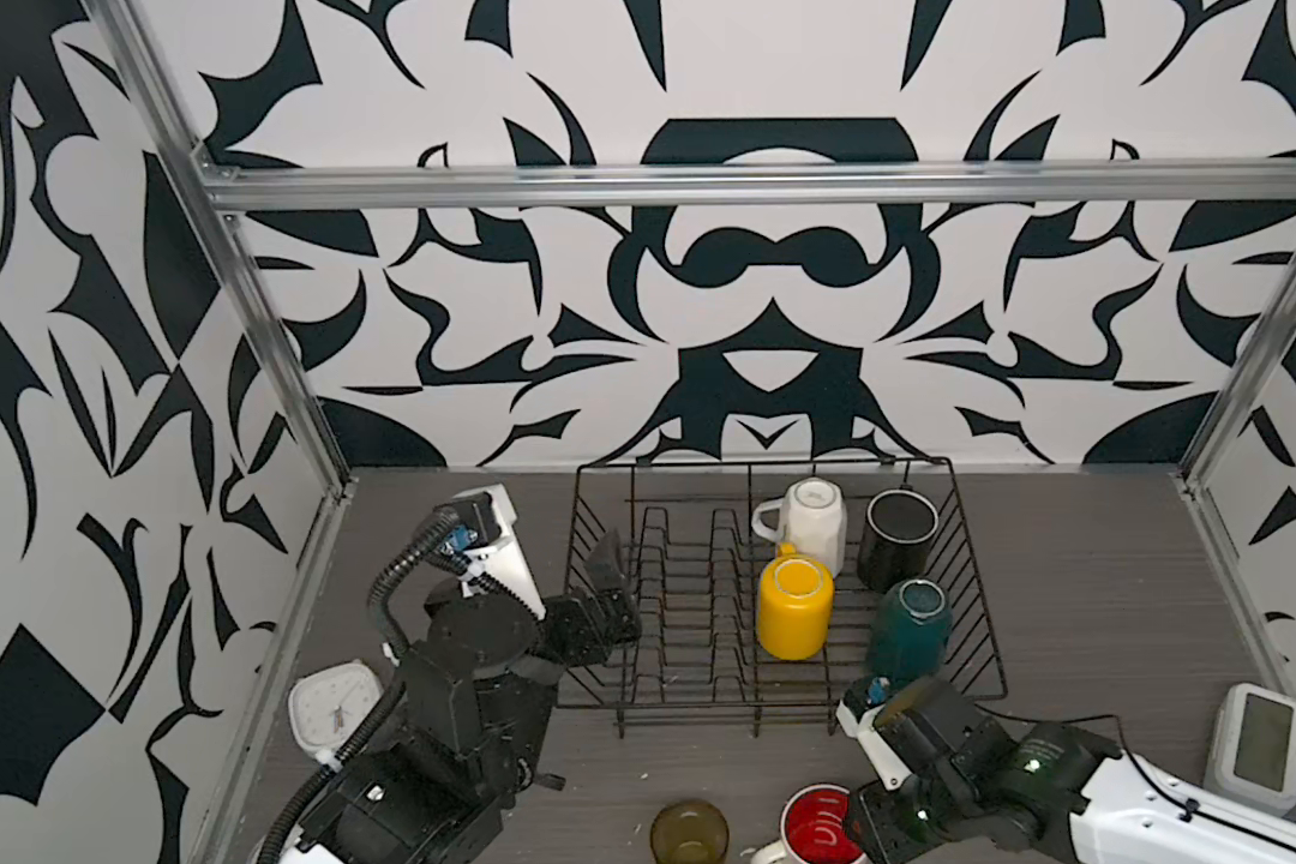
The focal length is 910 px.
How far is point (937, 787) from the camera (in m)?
0.679
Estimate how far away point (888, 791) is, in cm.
73.6
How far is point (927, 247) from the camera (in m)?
1.036
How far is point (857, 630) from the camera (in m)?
1.040
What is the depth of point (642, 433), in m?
1.241
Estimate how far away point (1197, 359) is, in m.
1.150
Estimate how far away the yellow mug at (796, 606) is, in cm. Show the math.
Edge pixels: (796, 550), (796, 661)
True size ≈ 12.9 cm
Size in pixels = 661 - 550 = 111 px
Distance from the camera = focal length * true size / size in pixels = 910 * 12.9 / 111 = 105.8 cm
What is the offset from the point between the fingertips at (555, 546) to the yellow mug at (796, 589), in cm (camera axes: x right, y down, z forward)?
20.3, 4.0, 26.4
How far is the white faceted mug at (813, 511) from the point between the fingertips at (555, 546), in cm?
39.3
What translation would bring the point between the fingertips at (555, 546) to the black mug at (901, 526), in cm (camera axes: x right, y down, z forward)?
32.6, -2.9, 32.4
